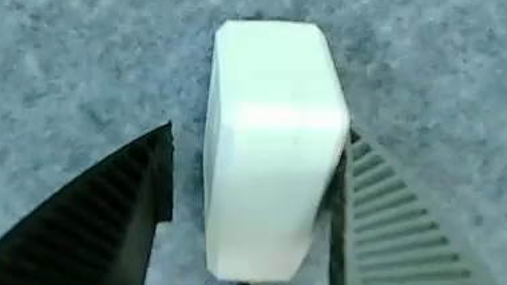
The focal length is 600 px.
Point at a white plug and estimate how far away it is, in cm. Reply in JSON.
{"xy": [277, 125], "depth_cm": 10.1}
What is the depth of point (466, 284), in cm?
8.5
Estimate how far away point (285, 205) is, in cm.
11.4
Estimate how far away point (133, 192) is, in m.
0.108
